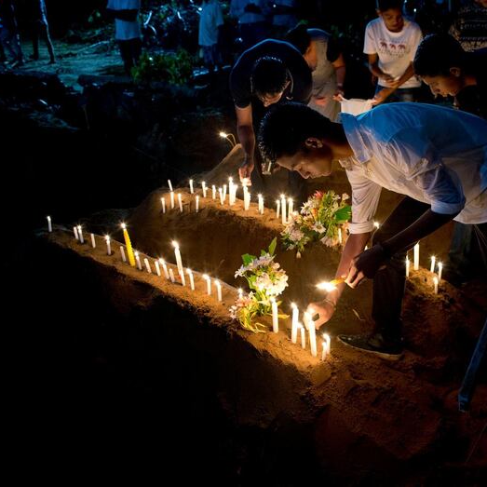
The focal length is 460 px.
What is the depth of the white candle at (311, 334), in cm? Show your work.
Edges: (307, 311), (316, 356)
Actual size: about 32.5 cm
Size in the image = sqrt((316 - 307)^2 + (356 - 311)^2) = 46 px
Distance from the camera = focal length * actual size / size in the image = 460 * 32.5 / 46 = 325.0 cm
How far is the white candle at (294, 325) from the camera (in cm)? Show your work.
Edges: (295, 303), (294, 343)
Actual size: about 29.9 cm
Size in the image = sqrt((295 - 294)^2 + (343 - 303)^2) = 40 px
Distance from the camera = focal length * actual size / size in the image = 460 * 29.9 / 40 = 343.9 cm
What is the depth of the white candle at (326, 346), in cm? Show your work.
Edges: (326, 333), (325, 359)
Actual size: about 19.0 cm
Size in the image = sqrt((326 - 325)^2 + (359 - 333)^2) = 26 px
Distance from the camera = focal length * actual size / size in the image = 460 * 19.0 / 26 = 336.2 cm
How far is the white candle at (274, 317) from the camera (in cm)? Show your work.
Edges: (274, 298), (276, 333)
Actual size: about 26.8 cm
Size in the image = sqrt((276 - 274)^2 + (333 - 298)^2) = 35 px
Distance from the camera = focal length * actual size / size in the image = 460 * 26.8 / 35 = 352.2 cm
